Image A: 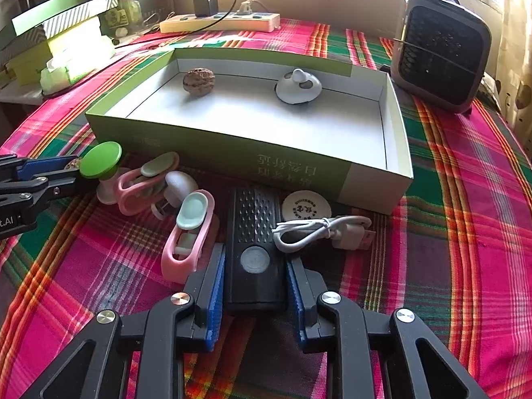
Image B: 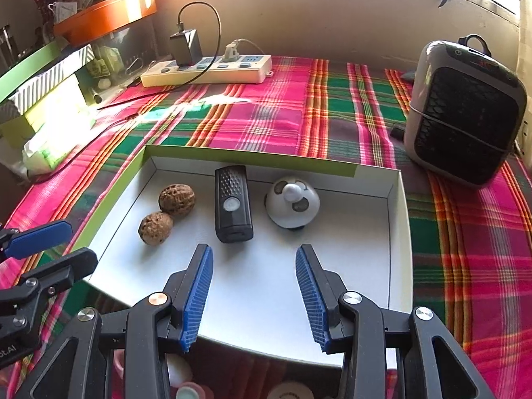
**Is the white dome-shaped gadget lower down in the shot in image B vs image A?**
Yes.

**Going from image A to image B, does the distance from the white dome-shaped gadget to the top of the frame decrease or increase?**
Increase.

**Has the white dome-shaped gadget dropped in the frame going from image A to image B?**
Yes.

